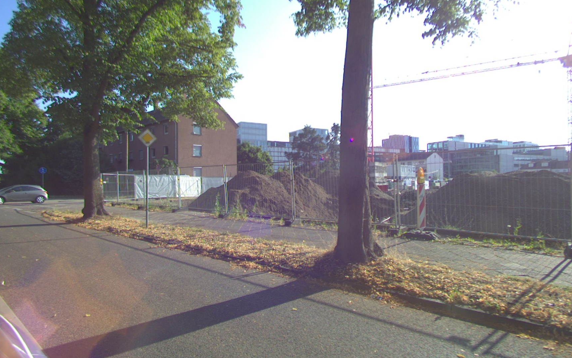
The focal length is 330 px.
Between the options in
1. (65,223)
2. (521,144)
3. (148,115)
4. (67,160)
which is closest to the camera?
(521,144)

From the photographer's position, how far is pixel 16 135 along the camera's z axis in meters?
43.2

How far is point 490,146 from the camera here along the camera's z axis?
693 centimetres

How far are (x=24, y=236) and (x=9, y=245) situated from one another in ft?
5.79

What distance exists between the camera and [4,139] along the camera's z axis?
118ft

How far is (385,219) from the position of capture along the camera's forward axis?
20.8 m

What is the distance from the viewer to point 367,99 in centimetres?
522

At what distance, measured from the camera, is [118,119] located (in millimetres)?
14218

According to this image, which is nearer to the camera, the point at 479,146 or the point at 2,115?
the point at 479,146

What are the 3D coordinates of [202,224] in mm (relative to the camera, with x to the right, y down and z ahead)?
(-2808, 1481, 11199)

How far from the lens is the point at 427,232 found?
7656mm

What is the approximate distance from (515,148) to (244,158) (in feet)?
215

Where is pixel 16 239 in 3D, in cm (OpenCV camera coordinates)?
(-706, 154, 870)

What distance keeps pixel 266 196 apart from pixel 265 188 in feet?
3.46

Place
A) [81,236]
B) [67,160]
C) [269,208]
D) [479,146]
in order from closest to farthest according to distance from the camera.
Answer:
[479,146]
[81,236]
[269,208]
[67,160]

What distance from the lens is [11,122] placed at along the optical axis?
40.7 metres

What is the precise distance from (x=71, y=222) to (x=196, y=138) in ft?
99.3

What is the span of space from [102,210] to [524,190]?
1751 centimetres

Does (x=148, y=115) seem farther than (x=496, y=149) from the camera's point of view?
Yes

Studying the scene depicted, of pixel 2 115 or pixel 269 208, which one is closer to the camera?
pixel 269 208

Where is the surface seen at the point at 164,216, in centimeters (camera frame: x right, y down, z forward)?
(-503, 148, 1379)

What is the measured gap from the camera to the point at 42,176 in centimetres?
3675

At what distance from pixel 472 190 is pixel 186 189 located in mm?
22628
